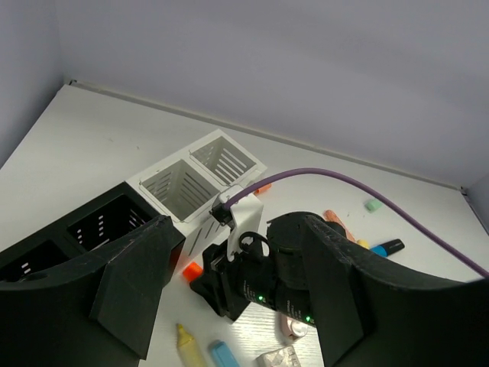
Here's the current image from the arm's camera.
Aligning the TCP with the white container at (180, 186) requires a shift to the left.
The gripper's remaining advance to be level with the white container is 20.7 cm.
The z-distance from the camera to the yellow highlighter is 37.5 cm.
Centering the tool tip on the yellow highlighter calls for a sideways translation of 6.7 cm left.
